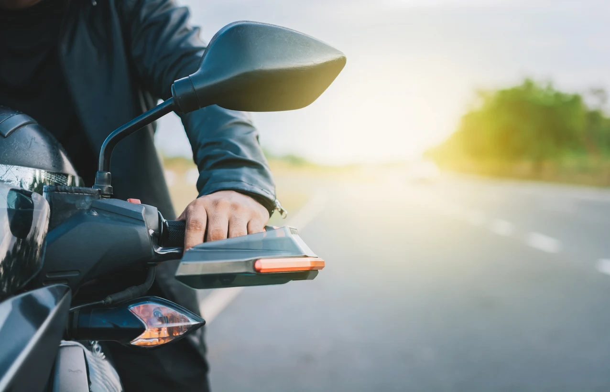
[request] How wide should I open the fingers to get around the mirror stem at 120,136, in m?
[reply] 0.013 m
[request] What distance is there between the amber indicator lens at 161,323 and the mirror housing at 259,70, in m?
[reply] 0.273 m
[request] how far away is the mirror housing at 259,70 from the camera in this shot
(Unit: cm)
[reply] 82.8 cm
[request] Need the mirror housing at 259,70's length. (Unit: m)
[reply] 0.179 m
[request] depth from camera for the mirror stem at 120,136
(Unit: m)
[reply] 0.852 m
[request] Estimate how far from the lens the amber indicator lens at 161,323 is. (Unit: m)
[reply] 0.816 m
